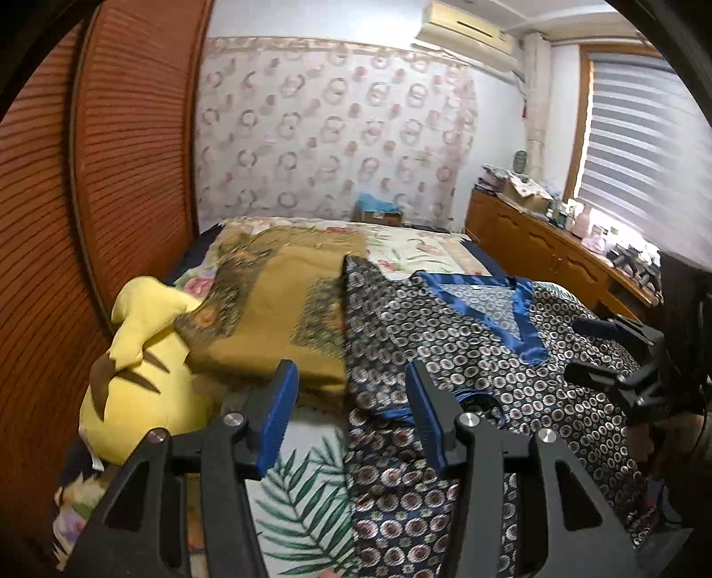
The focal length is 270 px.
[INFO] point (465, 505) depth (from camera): 0.04m
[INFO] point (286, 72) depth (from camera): 1.46m
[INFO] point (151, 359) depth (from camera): 0.35m
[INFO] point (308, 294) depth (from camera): 0.27m
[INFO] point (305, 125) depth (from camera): 1.72m
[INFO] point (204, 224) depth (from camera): 1.97m
